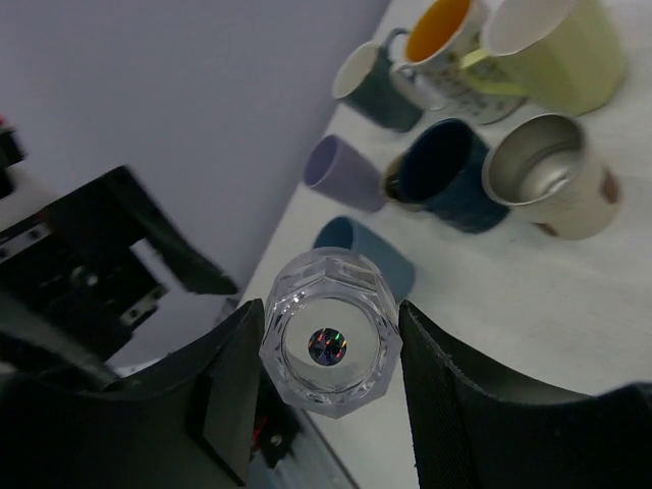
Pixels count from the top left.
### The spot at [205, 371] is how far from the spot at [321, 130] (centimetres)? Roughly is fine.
80 centimeters

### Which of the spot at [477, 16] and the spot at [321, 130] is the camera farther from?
the spot at [321, 130]

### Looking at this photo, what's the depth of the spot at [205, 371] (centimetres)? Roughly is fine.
8 centimeters

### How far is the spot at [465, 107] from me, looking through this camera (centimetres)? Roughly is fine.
43 centimeters

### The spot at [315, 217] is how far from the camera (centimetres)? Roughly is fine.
69 centimeters

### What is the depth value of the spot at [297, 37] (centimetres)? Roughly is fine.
76 centimeters

